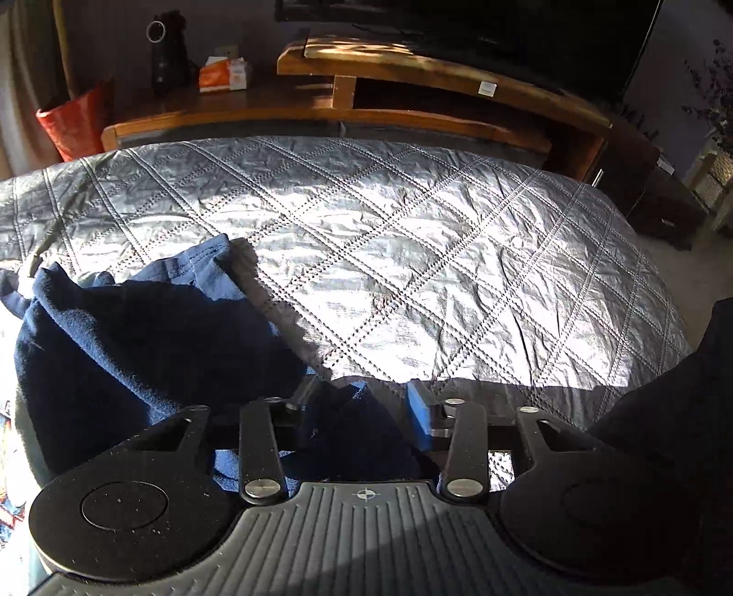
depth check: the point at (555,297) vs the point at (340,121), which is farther The point at (340,121).
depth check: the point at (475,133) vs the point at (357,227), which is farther The point at (475,133).
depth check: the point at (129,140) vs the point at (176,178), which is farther The point at (129,140).
